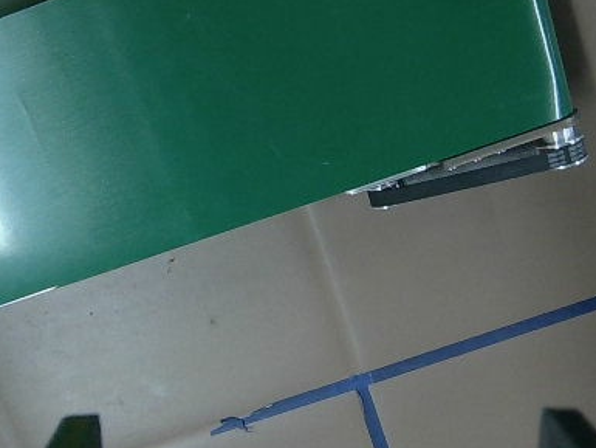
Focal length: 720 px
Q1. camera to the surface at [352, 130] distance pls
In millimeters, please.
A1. About 388 millimeters.

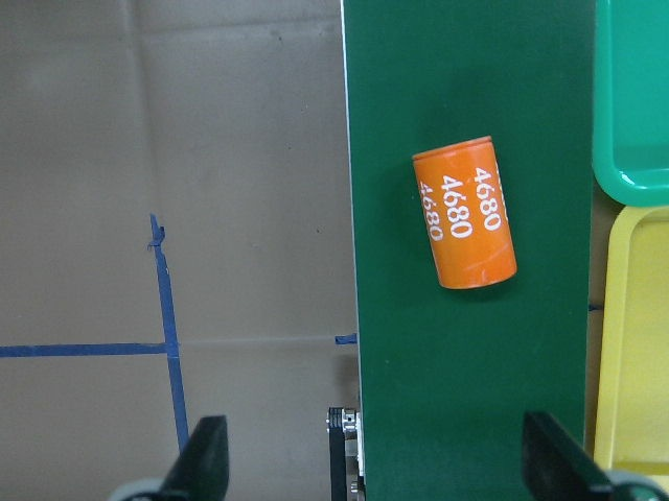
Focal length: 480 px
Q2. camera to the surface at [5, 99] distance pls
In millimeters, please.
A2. About 378 millimeters.

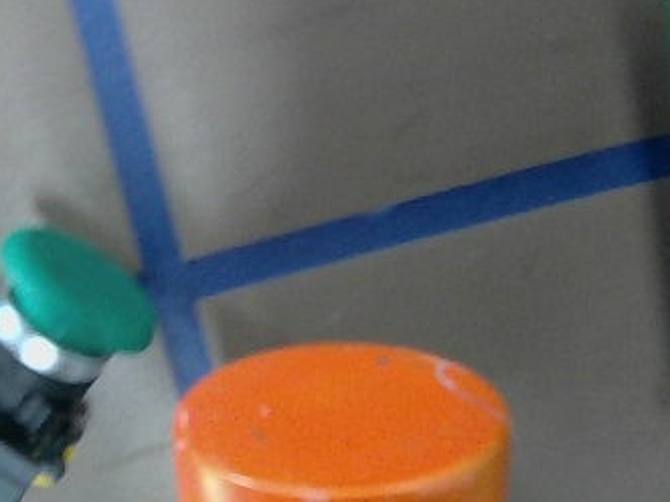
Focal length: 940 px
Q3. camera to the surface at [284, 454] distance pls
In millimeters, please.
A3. About 127 millimeters.

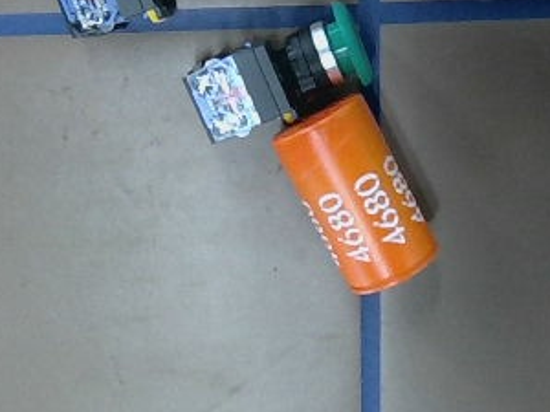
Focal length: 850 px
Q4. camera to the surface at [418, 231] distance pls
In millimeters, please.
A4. About 372 millimeters.

